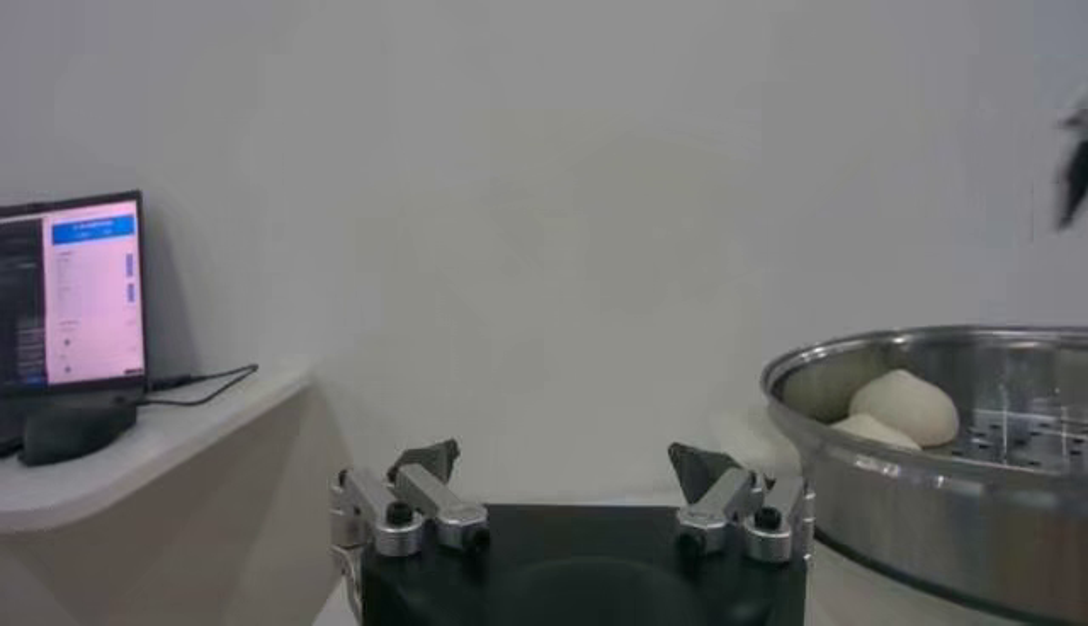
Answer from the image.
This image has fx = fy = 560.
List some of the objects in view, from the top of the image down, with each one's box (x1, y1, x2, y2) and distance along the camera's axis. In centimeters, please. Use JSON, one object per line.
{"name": "black laptop", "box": [0, 191, 146, 456], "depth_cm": 70.8}
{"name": "metal steamer pot", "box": [762, 327, 1088, 623], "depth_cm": 25.4}
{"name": "white steamed bun", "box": [850, 369, 959, 447], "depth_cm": 42.9}
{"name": "black computer mouse", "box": [19, 403, 138, 466], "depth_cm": 48.9}
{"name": "white steamed bun", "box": [833, 413, 921, 451], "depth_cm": 41.4}

